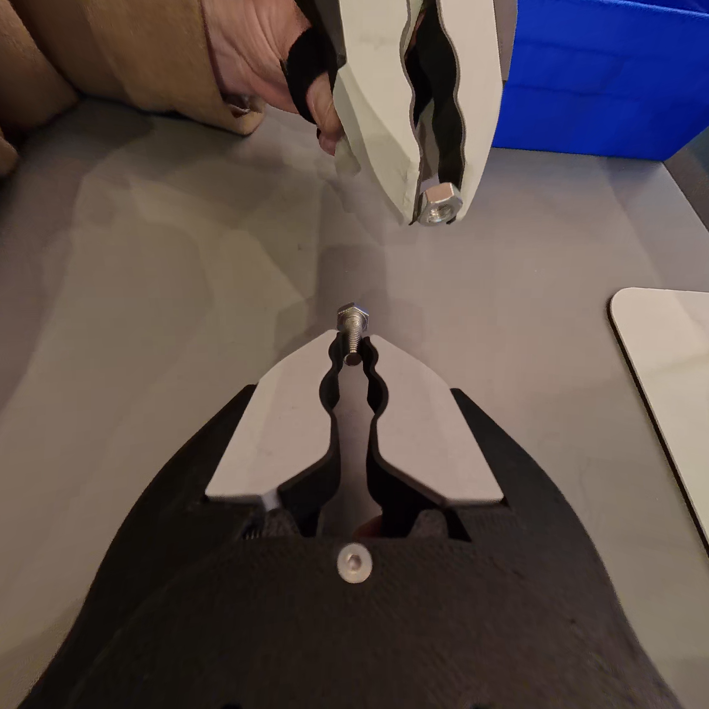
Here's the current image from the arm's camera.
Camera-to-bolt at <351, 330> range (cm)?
about 14.3 cm
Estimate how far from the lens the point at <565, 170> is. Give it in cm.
about 28.9 cm
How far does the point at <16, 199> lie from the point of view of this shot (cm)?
about 20.0 cm
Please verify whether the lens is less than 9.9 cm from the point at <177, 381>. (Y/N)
N
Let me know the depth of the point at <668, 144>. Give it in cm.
about 29.3 cm
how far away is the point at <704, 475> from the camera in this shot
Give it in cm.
about 17.3 cm
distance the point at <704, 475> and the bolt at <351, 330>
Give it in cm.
about 22.3 cm
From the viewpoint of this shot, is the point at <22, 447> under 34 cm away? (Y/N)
Y
